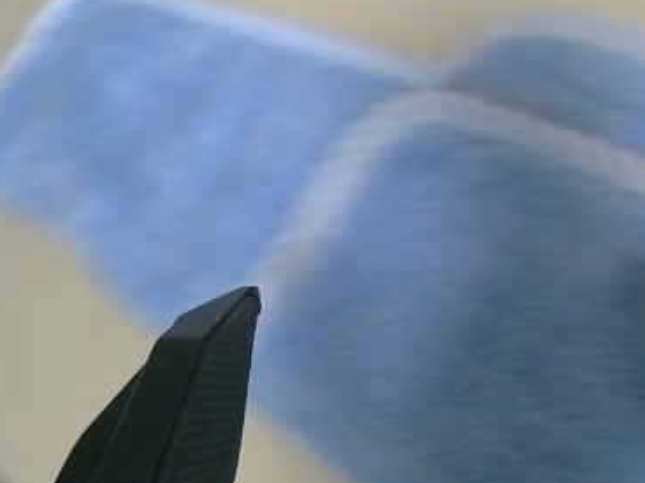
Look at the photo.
What is the depth value of the surface at <120, 434>? Roughly is fine. Tell me briefly.
Depth: 89 mm.
What is the depth value of the surface at <452, 362>? Roughly is fine. Tell me briefly.
Depth: 191 mm.
What is the depth value of the surface at <322, 339>? Roughly is fine. Tell me briefly.
Depth: 211 mm.
What is the depth value of the surface at <420, 317>? Roughly is fine. Tell me briefly.
Depth: 198 mm.
What is the depth value of the surface at <213, 380>? Roughly is fine. Tell me briefly.
Depth: 105 mm.
What is the depth value of the surface at <561, 383>? Roughly is fine. Tell me briefly.
Depth: 177 mm.
Give the depth of the surface at <452, 309> relative to the camera. Roughly is fine. Tell me briefly.
That's 194 mm.
